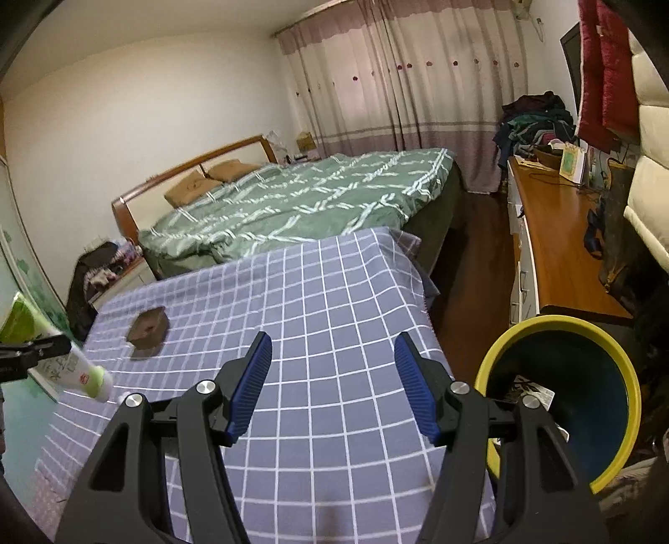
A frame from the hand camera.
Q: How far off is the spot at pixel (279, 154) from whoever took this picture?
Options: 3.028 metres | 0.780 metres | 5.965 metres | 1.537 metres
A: 3.028 metres
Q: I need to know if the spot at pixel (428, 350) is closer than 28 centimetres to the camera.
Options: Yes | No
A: Yes
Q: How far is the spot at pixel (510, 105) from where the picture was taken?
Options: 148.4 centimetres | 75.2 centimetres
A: 148.4 centimetres
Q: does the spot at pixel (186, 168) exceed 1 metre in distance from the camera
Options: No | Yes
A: Yes
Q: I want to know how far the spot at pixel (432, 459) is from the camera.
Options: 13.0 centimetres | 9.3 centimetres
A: 13.0 centimetres
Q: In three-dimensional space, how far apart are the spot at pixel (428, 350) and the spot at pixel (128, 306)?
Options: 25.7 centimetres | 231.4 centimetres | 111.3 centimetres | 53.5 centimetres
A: 53.5 centimetres
